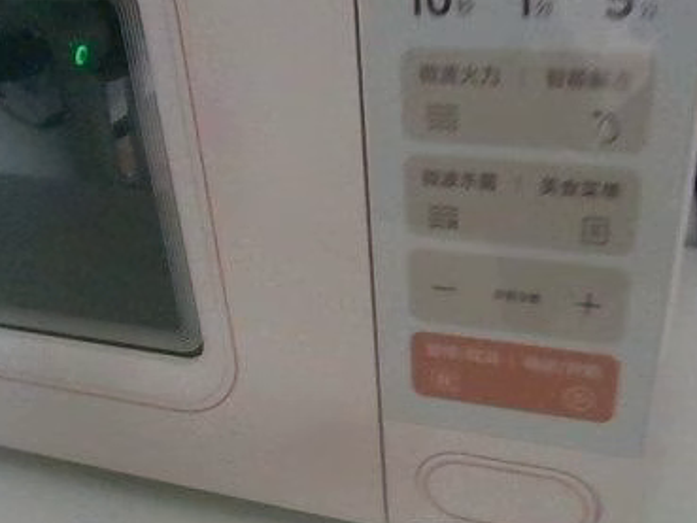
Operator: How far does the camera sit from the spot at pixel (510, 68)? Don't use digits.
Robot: Seventeen centimetres.
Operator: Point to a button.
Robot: (495, 495)
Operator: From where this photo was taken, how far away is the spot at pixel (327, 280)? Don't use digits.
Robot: Twenty-two centimetres.
